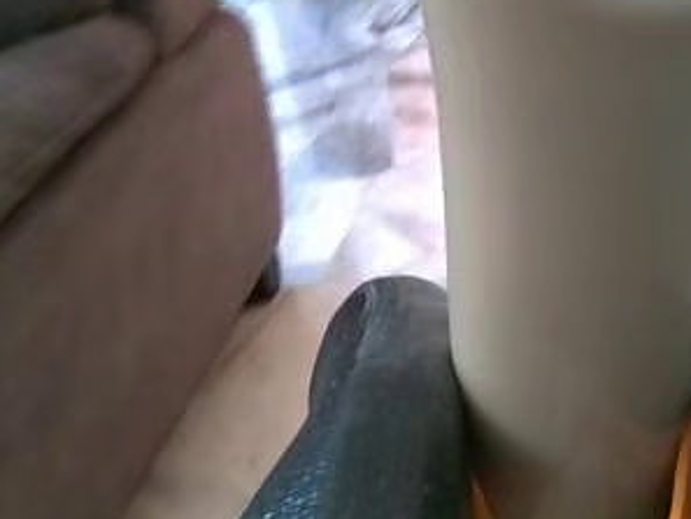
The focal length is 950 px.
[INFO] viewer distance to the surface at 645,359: 6.7 centimetres
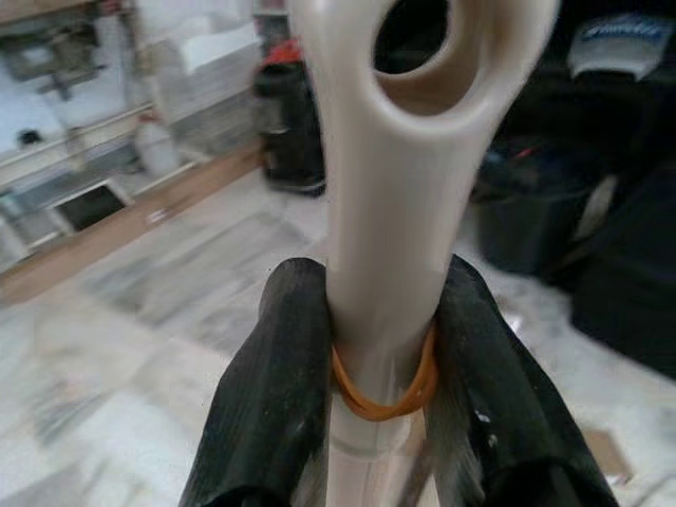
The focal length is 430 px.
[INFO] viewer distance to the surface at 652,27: 92.1 centimetres
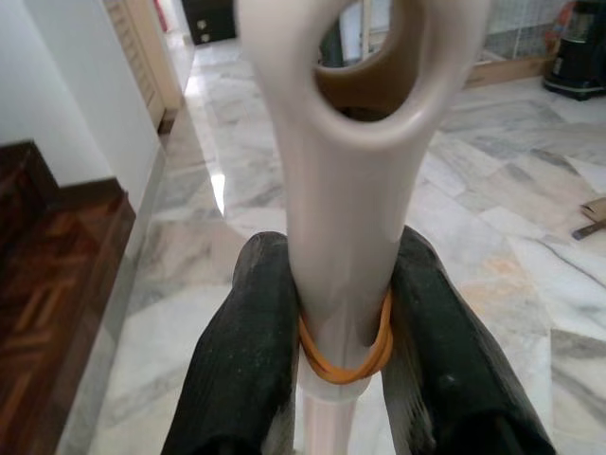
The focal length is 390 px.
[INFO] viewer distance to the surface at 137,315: 109.6 centimetres
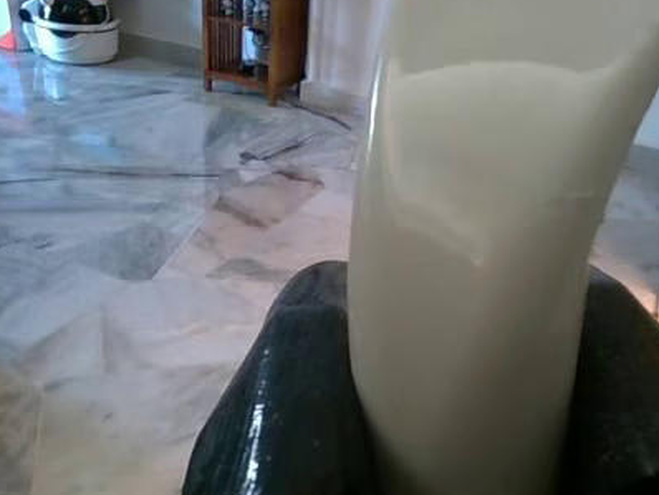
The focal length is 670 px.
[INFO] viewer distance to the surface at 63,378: 118.9 centimetres
